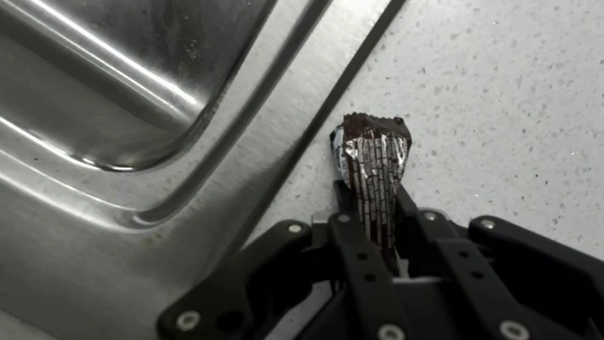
depth to the spot at (496, 42): 6 inches
the spot at (133, 119)/the spot at (399, 101) farther from lens: the spot at (133, 119)
the spot at (350, 16) z distance from camera: 6 inches
the spot at (61, 251) ↔ the spot at (496, 42) distance: 10 inches
the spot at (61, 251) minus the spot at (468, 284) depth: 4 inches
camera-to-spot at (501, 81) distance: 7 inches
